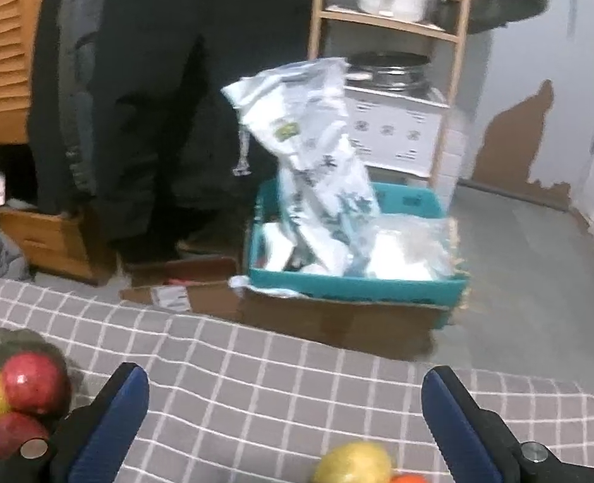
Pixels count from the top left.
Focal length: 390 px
### Checking: how far is point (305,350) from my camera right now in inches? A rough figure will do. Leave out the unit.
17

### Checking: how far is point (210,241) from my camera right now in inches? A rough figure will do. Leave out the unit.
39

### Checking: how far is point (552,392) from my camera right now in inches? A rough figure will do. Leave out the unit.
15

